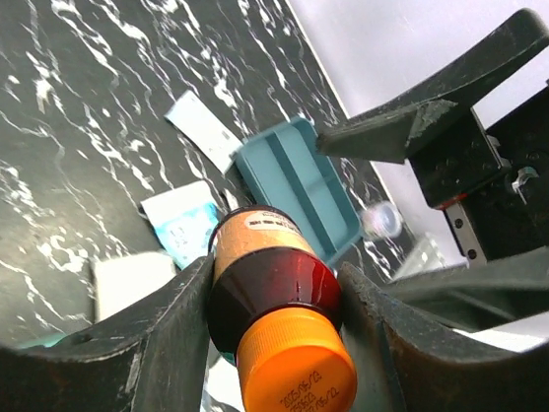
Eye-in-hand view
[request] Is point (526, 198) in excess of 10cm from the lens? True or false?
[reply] true
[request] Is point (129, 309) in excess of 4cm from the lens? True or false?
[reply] true
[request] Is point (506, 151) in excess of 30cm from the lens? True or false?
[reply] false
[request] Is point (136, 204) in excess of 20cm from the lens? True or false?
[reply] true
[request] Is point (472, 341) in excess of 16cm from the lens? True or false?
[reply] false
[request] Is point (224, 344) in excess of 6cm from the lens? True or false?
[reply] true
